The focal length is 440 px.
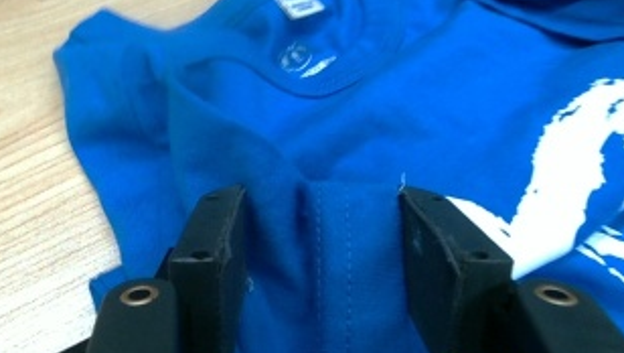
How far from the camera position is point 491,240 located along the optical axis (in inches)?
3.00

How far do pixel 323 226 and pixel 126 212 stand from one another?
2.07 inches

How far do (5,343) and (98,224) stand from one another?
0.04 meters

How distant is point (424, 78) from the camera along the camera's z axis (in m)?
0.14

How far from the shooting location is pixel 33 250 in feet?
0.38

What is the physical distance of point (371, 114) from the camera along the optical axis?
0.426 feet

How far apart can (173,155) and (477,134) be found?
83 millimetres

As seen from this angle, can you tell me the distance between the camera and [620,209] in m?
0.11

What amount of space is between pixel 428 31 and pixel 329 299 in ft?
0.39

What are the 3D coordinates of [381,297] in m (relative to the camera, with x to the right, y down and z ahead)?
(0.015, 0.026, 0.093)

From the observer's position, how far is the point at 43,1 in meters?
0.18

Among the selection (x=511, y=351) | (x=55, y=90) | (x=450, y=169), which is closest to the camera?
(x=511, y=351)

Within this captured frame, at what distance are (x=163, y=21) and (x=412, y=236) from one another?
0.452ft

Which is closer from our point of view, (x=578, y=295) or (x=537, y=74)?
(x=578, y=295)

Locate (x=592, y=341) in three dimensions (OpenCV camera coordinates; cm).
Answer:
(3.5, 2.1, 5.7)

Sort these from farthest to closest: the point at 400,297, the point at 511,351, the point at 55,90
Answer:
the point at 55,90, the point at 400,297, the point at 511,351

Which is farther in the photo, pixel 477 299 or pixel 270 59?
pixel 270 59

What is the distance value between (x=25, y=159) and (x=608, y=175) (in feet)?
0.54

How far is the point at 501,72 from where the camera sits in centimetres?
15.4

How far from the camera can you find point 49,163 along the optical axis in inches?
5.23

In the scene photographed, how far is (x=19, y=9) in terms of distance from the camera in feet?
0.56

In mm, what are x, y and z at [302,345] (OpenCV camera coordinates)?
(-2, 36, 91)

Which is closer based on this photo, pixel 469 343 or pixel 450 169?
pixel 469 343
